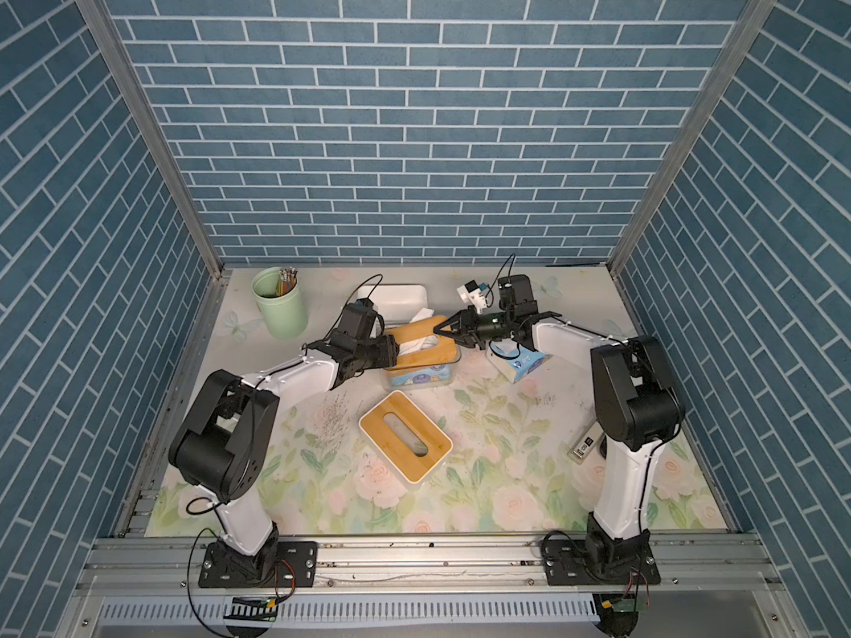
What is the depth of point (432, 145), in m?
0.975
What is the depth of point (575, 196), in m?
1.091
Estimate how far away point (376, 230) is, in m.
1.171
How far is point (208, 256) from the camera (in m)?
1.215
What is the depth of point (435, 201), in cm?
110.0
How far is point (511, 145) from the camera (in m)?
0.974
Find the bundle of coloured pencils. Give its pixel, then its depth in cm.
(287, 277), 95.8 cm
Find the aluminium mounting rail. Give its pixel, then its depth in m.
(112, 568), 0.760 m
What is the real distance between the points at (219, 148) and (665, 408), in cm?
101.8
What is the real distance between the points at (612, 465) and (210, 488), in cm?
53.9
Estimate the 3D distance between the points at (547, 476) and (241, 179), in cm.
98.1
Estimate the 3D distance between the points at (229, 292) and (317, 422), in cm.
48.6
